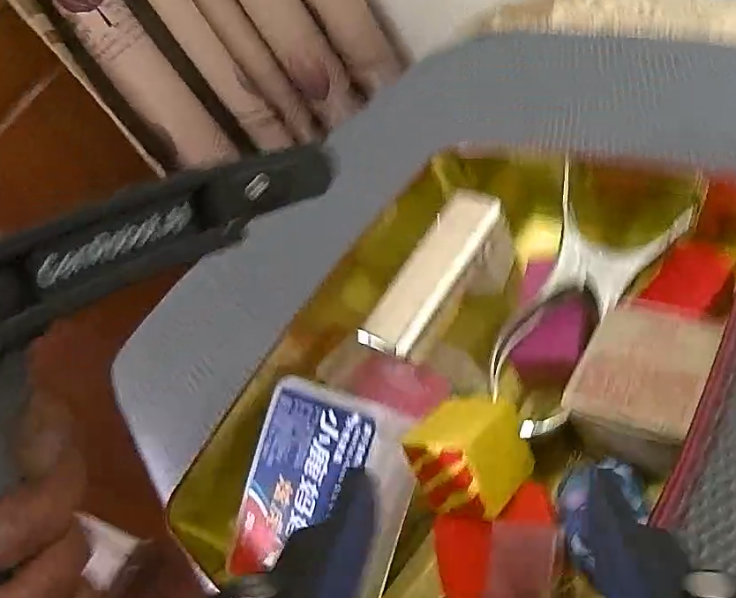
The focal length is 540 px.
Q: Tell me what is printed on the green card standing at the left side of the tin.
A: The card is blue, with Chinese characters.
Q: depth check: point column 480, row 263 beyond point column 630, row 593? Format: JSON
A: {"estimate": true}
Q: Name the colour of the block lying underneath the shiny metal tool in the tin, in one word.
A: Purple
Q: Which lies at a shorter distance from the camera: point column 514, row 223 or the point at column 593, row 264? Format: JSON
A: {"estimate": "point at column 593, row 264"}
Q: Now determine: point column 662, row 191 or point column 729, row 167, which is farther from the camera? Format: JSON
A: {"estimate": "point column 729, row 167"}
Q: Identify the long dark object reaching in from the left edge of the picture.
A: It is a black tool or handle with pale lettering on its side.
Q: How far from the camera would you say point column 712, row 132 is (inches)? Format: JSON
A: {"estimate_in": 10}
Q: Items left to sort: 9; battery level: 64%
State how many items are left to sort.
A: 9 items
